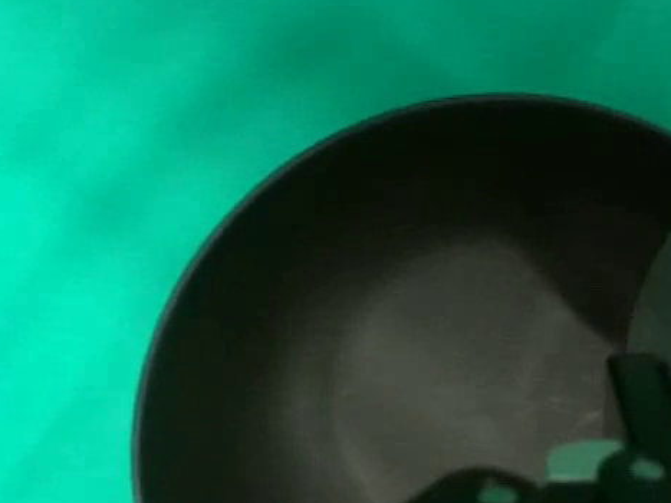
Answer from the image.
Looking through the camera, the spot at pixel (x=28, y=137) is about 12.2 in away.
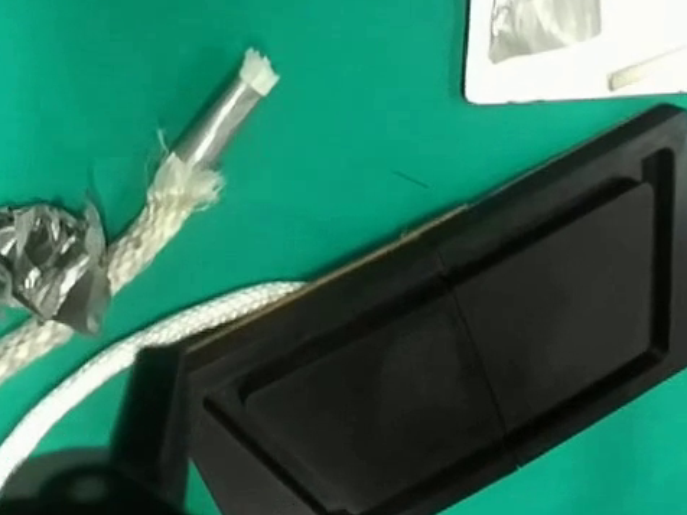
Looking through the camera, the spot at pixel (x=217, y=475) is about 20.5 in away.
